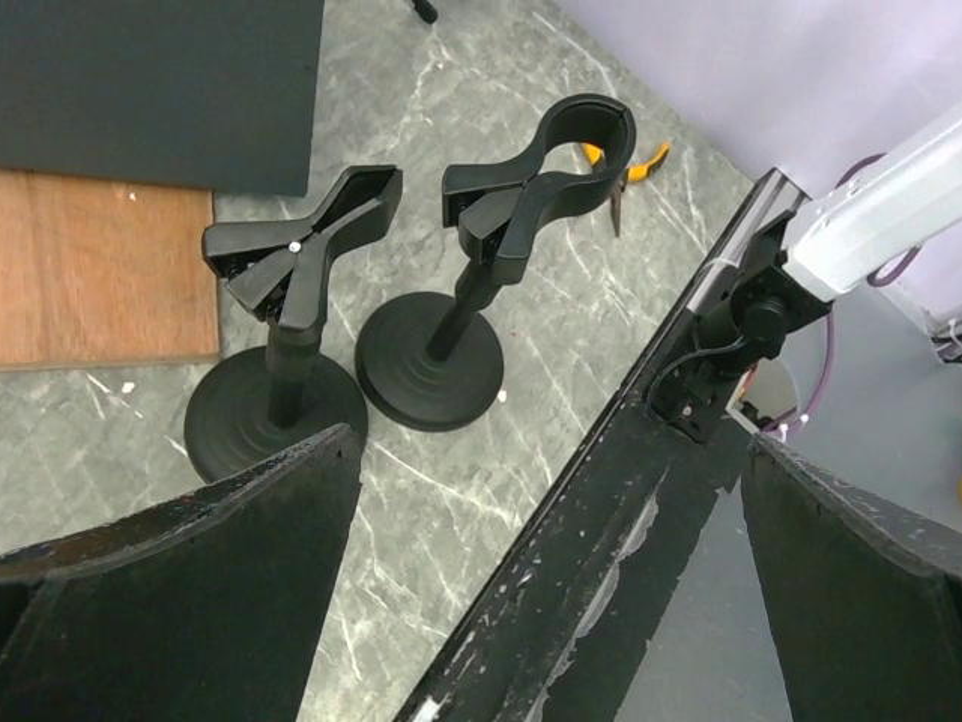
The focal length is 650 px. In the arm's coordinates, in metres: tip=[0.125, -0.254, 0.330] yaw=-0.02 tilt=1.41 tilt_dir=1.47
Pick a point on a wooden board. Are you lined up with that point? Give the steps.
Wooden board: at (75, 277)
Spot straight below the gripper: (345, 612)
Gap right in the image ≈ -0.196 m
Gap up in the image ≈ 0.177 m
Image right, in the arm's axes = (cos(yaw), sin(yaw)) = (cos(-0.02), sin(-0.02)) = (1.000, -0.020)
Image up, in the arm's axes = (-sin(yaw), cos(yaw)) = (0.020, 1.000)
Move = gap right × image right + gap up × image up = -0.196 × (1.000, -0.020) + 0.177 × (0.020, 1.000) = (-0.192, 0.181) m
Target = tip + move = (0.125, -0.254) + (-0.192, 0.181) = (-0.067, -0.073) m
Length of the move = √((-0.192)² + 0.181²) = 0.264 m
Lined up (within 0.02 m)? 0.264 ≥ 0.02, so no
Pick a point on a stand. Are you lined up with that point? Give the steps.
Stand: at (430, 352)
Spot straight below the gripper: (345, 612)
Gap right in the image ≈ 0.024 m
Gap up in the image ≈ 0.176 m
Image right, in the arm's axes = (cos(yaw), sin(yaw)) = (cos(-0.02), sin(-0.02)) = (1.000, -0.020)
Image up, in the arm's axes = (-sin(yaw), cos(yaw)) = (0.020, 1.000)
Move = gap right × image right + gap up × image up = 0.024 × (1.000, -0.020) + 0.176 × (0.020, 1.000) = (0.028, 0.176) m
Target = tip + move = (0.125, -0.254) + (0.028, 0.176) = (0.153, -0.078) m
Length of the move = √(0.028² + 0.176²) = 0.178 m
Lined up (within 0.02 m)? 0.178 ≥ 0.02, so no
